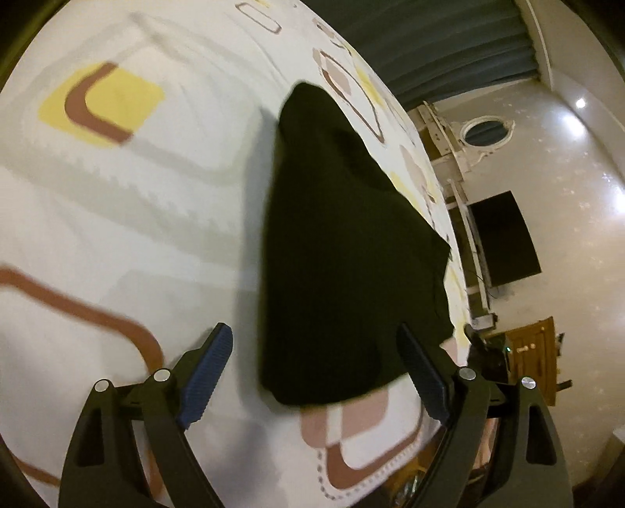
Query: Find the distance between the spot at pixel (474, 93) and the camera. Roughly is fine. Write numbers in words.
Result: two thousand three hundred one millimetres
Query: Give me the range from the camera to the patterned bedspread @ (116, 218). Roughly is fine. Write numbers in words.
Result: ninety-one millimetres
Query: What's the range from the camera to the dark TV @ (504, 238)? Roughly is fine. Write numbers in words.
Result: one thousand six hundred seventeen millimetres
Query: Depth of the spot at pixel (407, 76) from the viewer? Roughly is fine. Write numbers in words.
Result: two thousand two hundred fifty millimetres
Query: The spot at pixel (274, 398) — depth? Roughly is fine. Write numbers in words.
Result: one hundred thirty-four millimetres
